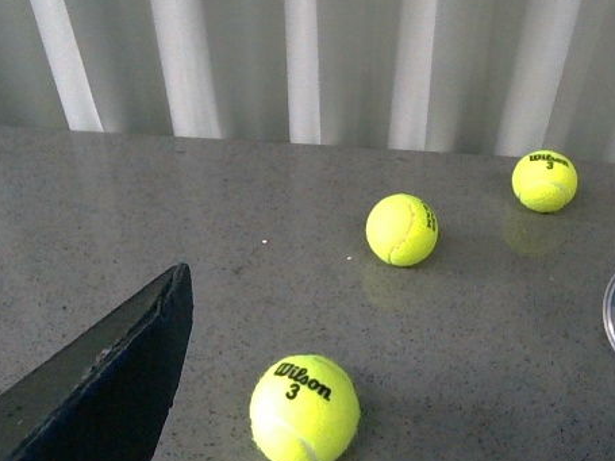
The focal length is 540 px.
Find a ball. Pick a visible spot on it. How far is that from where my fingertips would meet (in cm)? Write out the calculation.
Where the fingertips would meet: pixel (406, 287), depth ≈ 10.2 cm
Ball: pixel (303, 410), depth ≈ 31.3 cm
Ahead = object depth − fingertip depth = 31.3 − 10.2 = 21.1 cm
Right of the fingertips ≈ -4.1 cm
Down from the fingertips ≈ 11.6 cm
Distance = √(ahead² + right² + down²) = √(21.1² + (-4.1)² + 11.6²) = 24.4 cm
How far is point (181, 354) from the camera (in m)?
0.095
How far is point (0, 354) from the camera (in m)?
0.402
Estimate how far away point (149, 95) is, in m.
0.719
